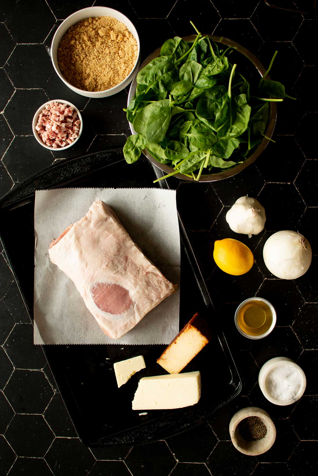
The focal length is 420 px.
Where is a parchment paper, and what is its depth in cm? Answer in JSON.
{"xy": [63, 292], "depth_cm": 77.6}
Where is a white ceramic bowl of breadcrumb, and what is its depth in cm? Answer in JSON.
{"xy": [95, 50], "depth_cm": 78.3}
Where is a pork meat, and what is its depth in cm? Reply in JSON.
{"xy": [109, 270], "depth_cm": 74.3}
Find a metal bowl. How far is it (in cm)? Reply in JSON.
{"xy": [253, 153], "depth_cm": 68.1}
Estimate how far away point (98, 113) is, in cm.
83.7
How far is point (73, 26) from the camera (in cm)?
79.3
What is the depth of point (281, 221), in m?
0.833
